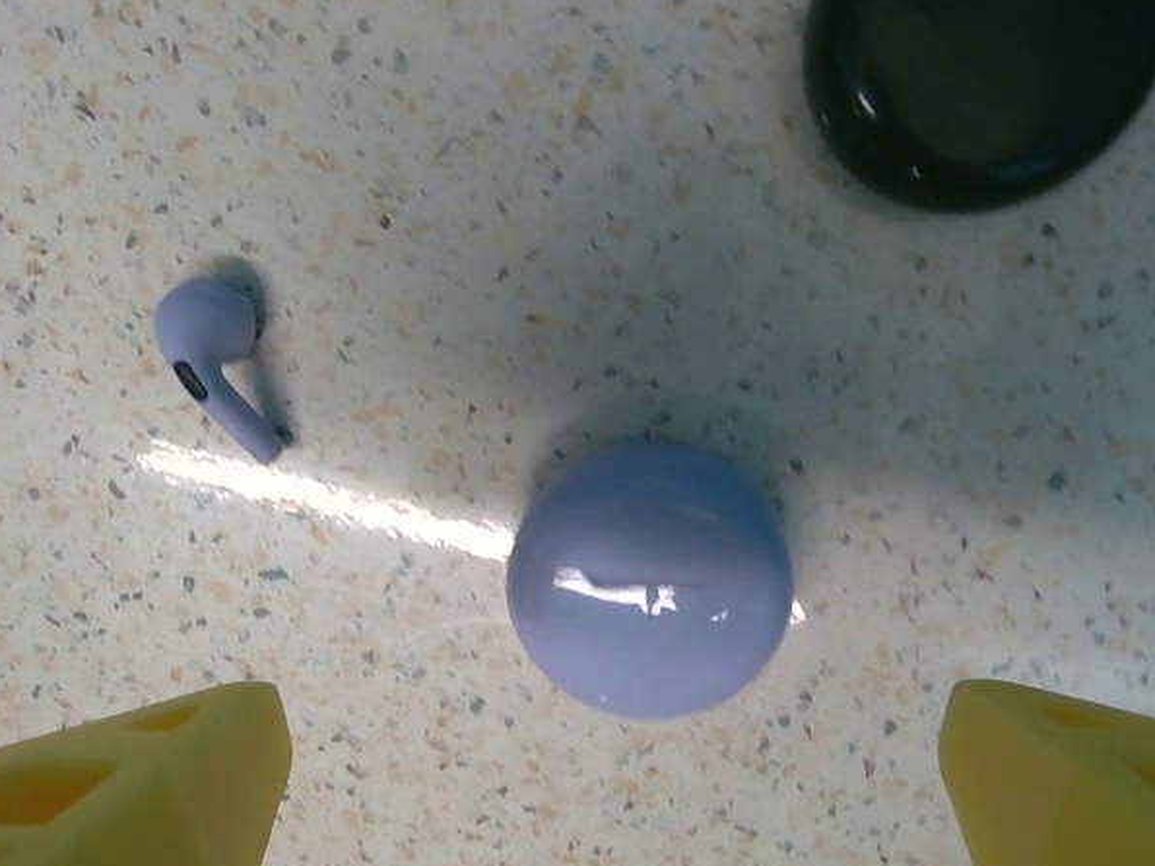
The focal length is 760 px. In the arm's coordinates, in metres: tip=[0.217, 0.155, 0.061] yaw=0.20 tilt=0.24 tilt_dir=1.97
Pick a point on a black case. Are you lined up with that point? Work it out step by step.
Black case: pixel (985, 63)
Going straight down, the gripper lands at: (620, 598)
Gap right in the picture ≈ 0.051 m
Gap up in the picture ≈ 0.081 m
Picture right, in the arm's axes = (cos(yaw), sin(yaw)) = (cos(0.20), sin(0.20)) = (0.980, 0.199)
Picture up, in the arm's axes = (-sin(yaw), cos(yaw)) = (-0.199, 0.980)
Move = gap right × picture right + gap up × picture up = 0.051 × (0.980, 0.199) + 0.081 × (-0.199, 0.980) = (0.034, 0.090) m
Target = tip + move = (0.217, 0.155) + (0.034, 0.090) = (0.251, 0.245) m
Distance to move = √(0.034² + 0.090²) = 0.096 m
Lined up (within 0.02 m)? 0.096 ≥ 0.02, so no
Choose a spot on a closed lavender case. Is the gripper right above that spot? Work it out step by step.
Closed lavender case: pixel (649, 575)
Going straight down, the gripper lands at: (620, 598)
Gap right in the picture ≈ 0.005 m
Gap up in the picture ≈ 0.004 m
Picture right, in the arm's axes = (cos(yaw), sin(yaw)) = (cos(0.20), sin(0.20)) = (0.980, 0.199)
Picture up, in the arm's axes = (-sin(yaw), cos(yaw)) = (-0.199, 0.980)
Move = gap right × picture right + gap up × picture up = 0.005 × (0.980, 0.199) + 0.004 × (-0.199, 0.980) = (0.004, 0.005) m
Target = tip + move = (0.217, 0.155) + (0.004, 0.005) = (0.221, 0.160) m
Distance to move = √(0.004² + 0.005²) = 0.006 m
Lined up (within 0.02 m)? 0.006 < 0.02, so yes
